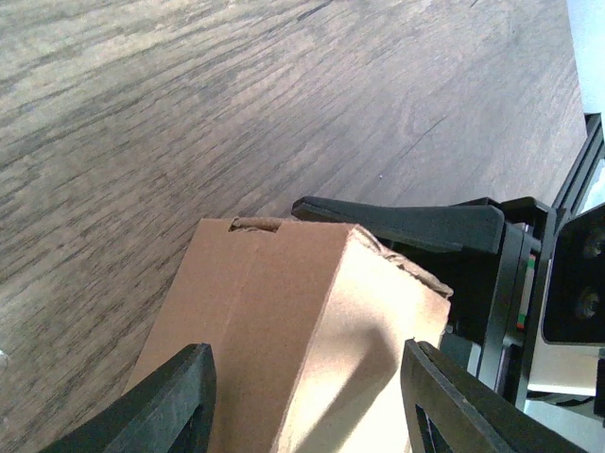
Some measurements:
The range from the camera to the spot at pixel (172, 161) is 6 inches.
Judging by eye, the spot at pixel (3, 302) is 5 inches from the camera.
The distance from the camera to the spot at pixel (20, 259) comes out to 5 inches.
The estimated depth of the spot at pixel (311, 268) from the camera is 4 inches.
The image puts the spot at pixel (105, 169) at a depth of 5 inches.
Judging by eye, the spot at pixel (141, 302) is 6 inches from the camera.
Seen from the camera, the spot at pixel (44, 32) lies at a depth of 5 inches.
